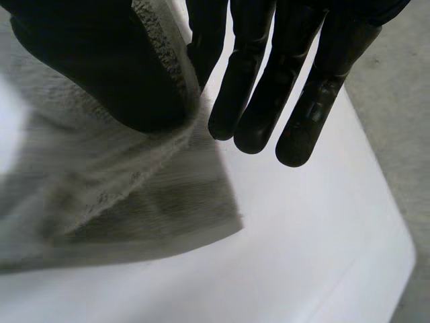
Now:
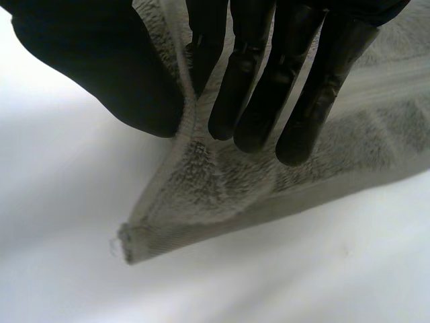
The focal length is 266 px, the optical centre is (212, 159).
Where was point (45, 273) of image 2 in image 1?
out of view
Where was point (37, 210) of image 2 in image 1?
out of view
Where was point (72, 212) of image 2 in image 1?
out of view
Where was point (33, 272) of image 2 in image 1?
out of view
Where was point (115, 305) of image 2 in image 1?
out of view
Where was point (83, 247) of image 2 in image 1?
out of view
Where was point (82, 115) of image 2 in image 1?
out of view
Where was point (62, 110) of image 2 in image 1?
out of view
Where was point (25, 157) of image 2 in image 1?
out of view
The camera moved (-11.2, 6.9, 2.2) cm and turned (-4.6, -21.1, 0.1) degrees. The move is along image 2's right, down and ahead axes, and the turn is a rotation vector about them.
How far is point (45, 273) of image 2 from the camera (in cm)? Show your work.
Match in image 1: out of view, so can't triangulate
Depth by eye ~ 23.0 cm
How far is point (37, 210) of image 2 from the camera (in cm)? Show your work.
Match in image 1: out of view, so can't triangulate
Depth by eye ~ 23.4 cm
